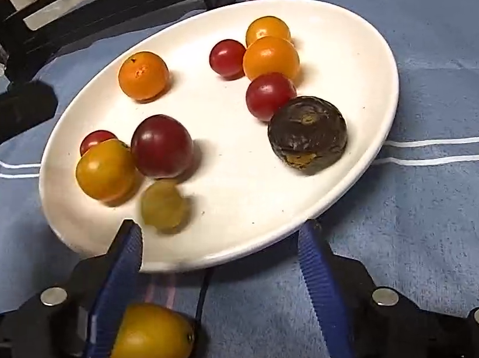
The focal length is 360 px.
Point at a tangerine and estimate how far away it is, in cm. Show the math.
Position in the image: (144, 74)
Edges: (126, 95), (162, 59)
Size in pixels = sqrt((162 - 126)^2 + (95 - 59)^2) = 51 px
Real size: about 4.3 cm
Depth = focal length * real size / size in pixels = 360 * 4.3 / 51 = 30.4 cm
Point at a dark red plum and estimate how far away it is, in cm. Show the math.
Position in the image: (161, 145)
Edges: (151, 116), (173, 178)
Size in pixels = sqrt((173 - 151)^2 + (178 - 116)^2) = 66 px
Real size: about 3.9 cm
Depth = focal length * real size / size in pixels = 360 * 3.9 / 66 = 21.3 cm
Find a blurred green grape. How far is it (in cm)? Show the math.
Position in the image: (163, 205)
Edges: (140, 206), (191, 206)
Size in pixels = 191 - 140 = 51 px
Real size: about 2.8 cm
Depth = focal length * real size / size in pixels = 360 * 2.8 / 51 = 19.8 cm
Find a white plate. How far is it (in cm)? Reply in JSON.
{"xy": [360, 67], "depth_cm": 22.1}
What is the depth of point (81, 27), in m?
0.463
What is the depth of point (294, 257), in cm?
16.6
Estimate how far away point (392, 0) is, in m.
0.296
